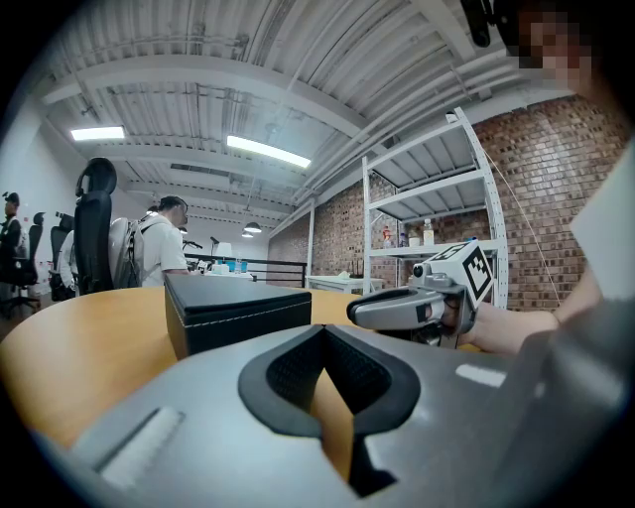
Distance from camera to the point at (253, 324) minus distance to the point at (188, 310): what is it? Answer: 4.8 cm
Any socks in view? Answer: no
